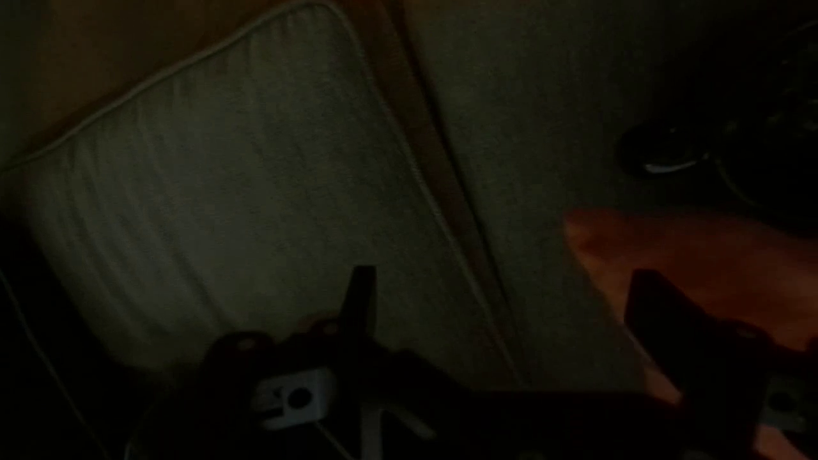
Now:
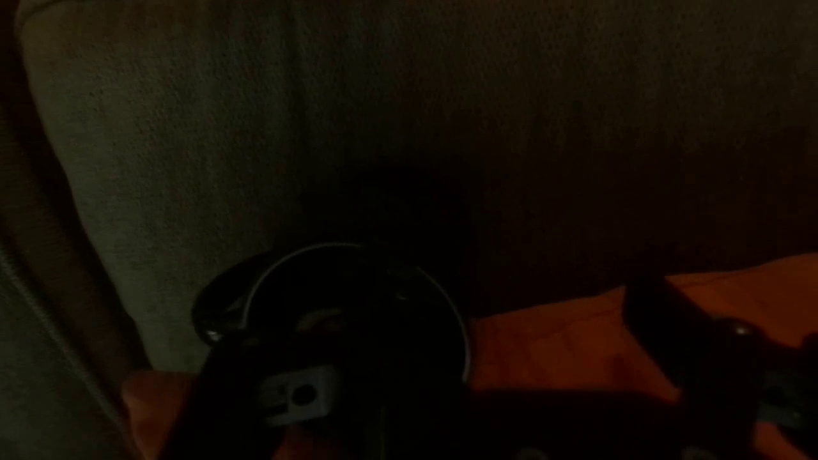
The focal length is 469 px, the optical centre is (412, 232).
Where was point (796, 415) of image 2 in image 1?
on the gripper
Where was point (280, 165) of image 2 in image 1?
[639, 40]
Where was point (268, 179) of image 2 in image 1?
[627, 56]
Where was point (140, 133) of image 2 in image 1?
[512, 42]
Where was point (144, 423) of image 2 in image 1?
[589, 242]
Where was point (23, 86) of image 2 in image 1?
[409, 35]
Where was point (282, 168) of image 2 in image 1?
[641, 42]
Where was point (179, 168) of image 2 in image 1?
[544, 65]
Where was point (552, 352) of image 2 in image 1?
out of view
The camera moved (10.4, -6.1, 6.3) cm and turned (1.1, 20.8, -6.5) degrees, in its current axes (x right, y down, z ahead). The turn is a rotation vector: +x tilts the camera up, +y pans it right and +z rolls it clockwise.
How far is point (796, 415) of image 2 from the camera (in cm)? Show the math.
In image 1: it moves with the camera, so can't triangulate
Estimated depth ~ 11.3 cm
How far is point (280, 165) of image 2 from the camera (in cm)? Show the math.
In image 1: (639, 40)
Lens distortion: small
With the camera's turn undone = (639, 40) rotated by (-1.1, -20.8, 6.5) degrees = (470, 84)
Disparity in x = 470 - 280 = 190 px
Pixels from centre = 470 - 412 = 58 px
Depth = (focal length * move right - pixels from centre * move ahead) / disparity = (469 * 10.4 - 58 * 6.3) / 190 = (4877.6 - 365.4) / 190 = 4512.2 / 190 = 23.7 cm
